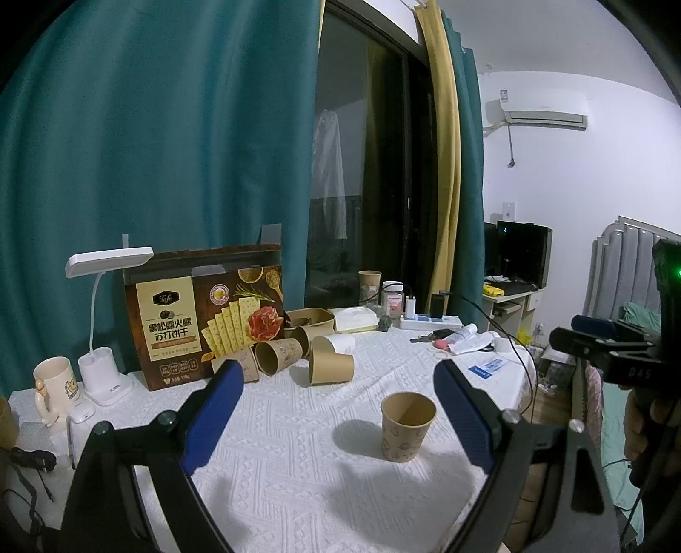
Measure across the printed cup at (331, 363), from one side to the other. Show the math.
Physical size ≈ 6.3 cm
Edges: (331, 351), (331, 383)
Size in pixels = 383 - 351 = 32 px
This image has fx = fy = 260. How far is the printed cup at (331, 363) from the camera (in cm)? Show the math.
Depth = focal length · physical size / size in pixels = 260 · 6.3 / 32 = 51.2 cm
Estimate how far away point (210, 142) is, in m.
0.485
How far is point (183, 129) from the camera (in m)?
0.417
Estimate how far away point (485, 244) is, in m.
1.607
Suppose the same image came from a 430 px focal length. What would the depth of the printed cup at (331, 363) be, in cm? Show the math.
Depth = focal length · physical size / size in pixels = 430 · 6.3 / 32 = 84.7 cm
